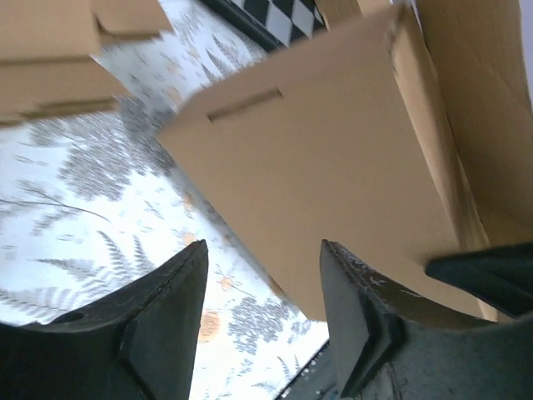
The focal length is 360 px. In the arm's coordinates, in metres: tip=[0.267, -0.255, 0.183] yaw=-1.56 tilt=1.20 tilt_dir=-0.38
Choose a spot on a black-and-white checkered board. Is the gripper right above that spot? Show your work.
Black-and-white checkered board: at (291, 17)
Where the gripper would land: (108, 255)
Gap right in the picture ≈ 0.175 m
Gap up in the picture ≈ 0.280 m
Picture right, in the arm's axes = (cos(yaw), sin(yaw)) = (cos(-1.56), sin(-1.56)) = (0.011, -1.000)
Picture up, in the arm's axes = (-sin(yaw), cos(yaw)) = (1.000, 0.011)
Move = gap right × picture right + gap up × picture up = 0.175 × (0.011, -1.000) + 0.280 × (1.000, 0.011) = (0.282, -0.172) m
Goal = tip + move = (0.267, -0.255) + (0.282, -0.172) = (0.549, -0.427) m
Distance to move = √(0.282² + (-0.172)²) = 0.330 m
Lined up (within 0.02 m)? 0.330 ≥ 0.02, so no
